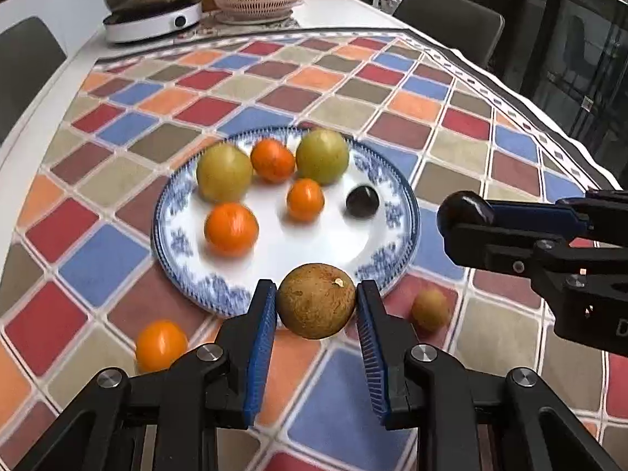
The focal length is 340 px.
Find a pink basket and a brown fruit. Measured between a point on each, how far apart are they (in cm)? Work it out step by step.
Pink basket: at (247, 1), depth ≈ 62.9 cm
Brown fruit: at (318, 295), depth ≈ 10.6 cm
Difference across the image ≈ 48.9 cm
Depth difference = 62.9 − 10.6 = 52.3 cm
Straight-line distance = √(difference across the image² + depth difference²) = √(48.9² + 52.3²) = 71.6 cm
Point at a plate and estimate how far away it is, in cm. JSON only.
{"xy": [376, 248], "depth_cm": 25.2}
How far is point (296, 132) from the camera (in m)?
0.349
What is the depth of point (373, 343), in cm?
8.7
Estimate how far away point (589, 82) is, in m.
0.986
